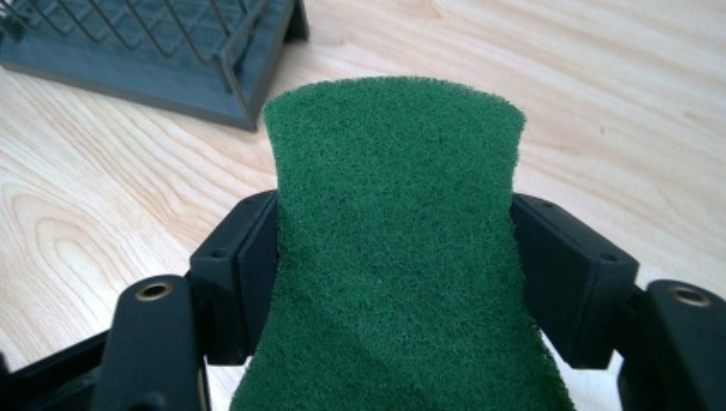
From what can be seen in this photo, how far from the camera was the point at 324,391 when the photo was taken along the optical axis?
0.256ft

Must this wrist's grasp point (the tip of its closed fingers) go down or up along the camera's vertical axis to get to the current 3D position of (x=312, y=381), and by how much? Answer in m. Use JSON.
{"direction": "down", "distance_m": 0.029}

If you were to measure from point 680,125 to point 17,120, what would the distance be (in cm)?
44.4

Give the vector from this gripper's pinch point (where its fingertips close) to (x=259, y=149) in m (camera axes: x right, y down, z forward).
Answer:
(-0.074, -0.045, 0.126)

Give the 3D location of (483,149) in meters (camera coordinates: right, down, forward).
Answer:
(0.031, -0.014, 0.093)

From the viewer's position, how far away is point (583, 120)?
0.758 ft

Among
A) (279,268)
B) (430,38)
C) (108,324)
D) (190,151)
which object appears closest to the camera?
(279,268)

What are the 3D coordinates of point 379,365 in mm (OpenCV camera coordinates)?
(4, 34, 78)

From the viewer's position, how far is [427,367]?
7.8 centimetres

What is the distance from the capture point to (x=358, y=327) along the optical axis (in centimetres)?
8.1

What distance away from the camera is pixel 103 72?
0.259 metres

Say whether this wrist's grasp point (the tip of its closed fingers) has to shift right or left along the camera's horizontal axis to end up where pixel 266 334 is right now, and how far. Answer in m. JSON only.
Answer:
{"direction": "left", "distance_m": 0.031}

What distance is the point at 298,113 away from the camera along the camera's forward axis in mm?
97

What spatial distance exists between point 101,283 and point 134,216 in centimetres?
4.1

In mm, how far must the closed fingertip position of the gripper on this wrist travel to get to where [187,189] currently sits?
165

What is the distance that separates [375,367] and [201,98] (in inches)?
8.72

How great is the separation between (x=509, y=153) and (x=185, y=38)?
0.627 ft

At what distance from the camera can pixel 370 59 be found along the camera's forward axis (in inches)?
10.53

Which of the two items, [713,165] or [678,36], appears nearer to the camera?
[713,165]

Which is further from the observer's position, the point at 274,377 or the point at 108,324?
the point at 108,324

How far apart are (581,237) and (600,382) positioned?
0.430ft

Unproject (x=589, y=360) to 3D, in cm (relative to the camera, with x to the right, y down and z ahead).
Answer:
(4.5, 3.0, 7.2)

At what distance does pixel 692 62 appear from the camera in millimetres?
247

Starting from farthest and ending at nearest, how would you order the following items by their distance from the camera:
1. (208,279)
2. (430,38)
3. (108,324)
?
(430,38)
(108,324)
(208,279)

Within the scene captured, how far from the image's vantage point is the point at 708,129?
0.222 m

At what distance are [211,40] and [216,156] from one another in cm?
7.6

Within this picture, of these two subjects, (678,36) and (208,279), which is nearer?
(208,279)
